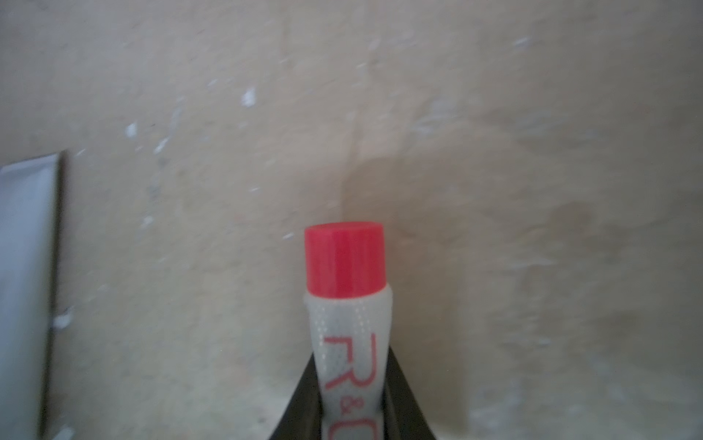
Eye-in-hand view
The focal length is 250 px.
**Question:** Of the two, the point at (587, 250) and the point at (149, 413), which one is farther back? Use a full sentence.
**Answer:** Checking the point at (587, 250) against the point at (149, 413), the farther from the camera turns out to be the point at (149, 413).

**Question:** Compared to the point at (520, 376), how much farther from the lens is the point at (68, 233)? Use a full sentence.
**Answer:** From the viewpoint, the point at (68, 233) is farther than the point at (520, 376) by approximately 48 mm.

**Question:** What is the depth value of the point at (546, 101)? Use a full sentence.
**Answer:** From where the picture was taken, the point at (546, 101) is about 95 mm away.

**Question:** distance camera the point at (551, 216)
Use a full sentence.
**Answer:** The point at (551, 216) is at a depth of 93 mm.

**Question:** From this vantage point, how far off is the point at (174, 315)? Use a full sentence.
**Answer:** From the lens, the point at (174, 315) is about 123 mm away.

**Question:** How far apart are the point at (174, 315) and the point at (68, 233) in real space, point to point? Use a full sentence.
**Answer:** The distance separating the point at (174, 315) and the point at (68, 233) is roughly 83 mm.

**Question:** Kindly provide the distance between the point at (149, 413) and the point at (520, 376). Use a full sentence.
**Answer:** The segment joining the point at (149, 413) and the point at (520, 376) has a length of 171 mm.

**Question:** What is the true 3D distance from the point at (551, 216) to the point at (587, 250)? Use a full sentence.
**Answer:** The direct distance between the point at (551, 216) and the point at (587, 250) works out to 16 mm.

